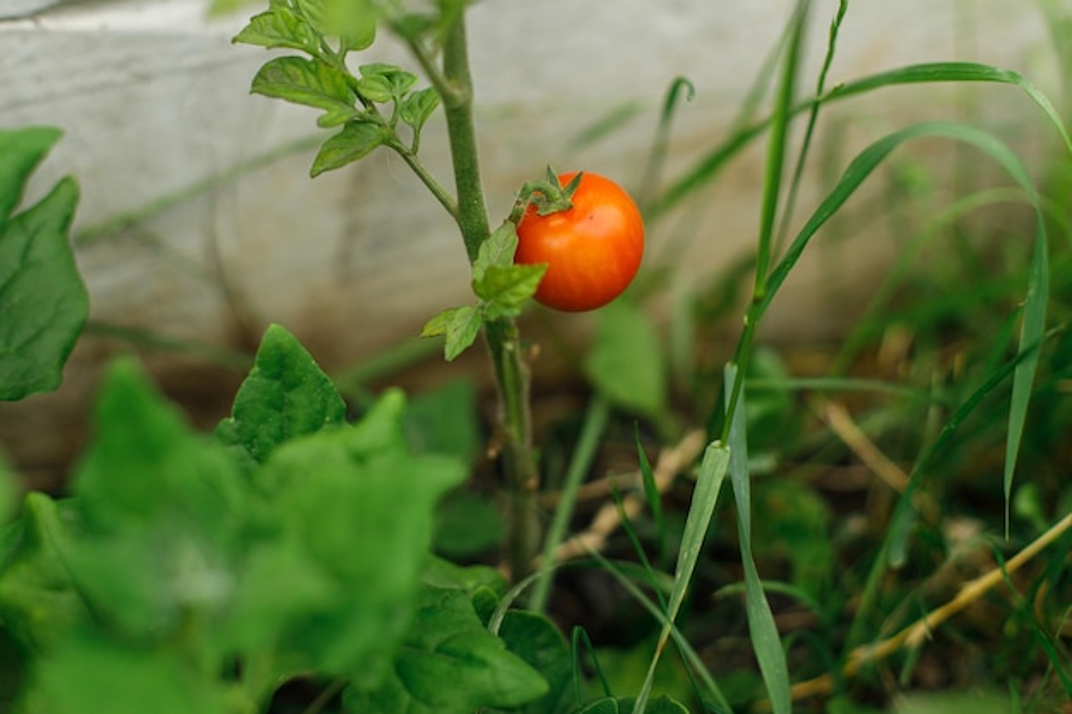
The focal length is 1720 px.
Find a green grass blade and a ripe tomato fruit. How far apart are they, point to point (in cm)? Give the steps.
Green grass blade: pixel (1036, 262), depth ≈ 46.2 cm
Ripe tomato fruit: pixel (584, 245), depth ≈ 42.1 cm
Gap across the image ≈ 12.3 cm
Depth gap = 46.2 − 42.1 = 4.1 cm
Straight-line distance = √(gap across the image² + depth gap²) = √(12.3² + 4.1²) = 13.0 cm
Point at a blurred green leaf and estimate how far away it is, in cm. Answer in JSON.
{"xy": [345, 543], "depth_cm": 33.4}
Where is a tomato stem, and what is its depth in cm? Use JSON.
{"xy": [494, 331], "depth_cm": 44.2}
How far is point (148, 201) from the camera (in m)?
0.548
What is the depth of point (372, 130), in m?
0.411
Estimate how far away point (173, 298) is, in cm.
58.4
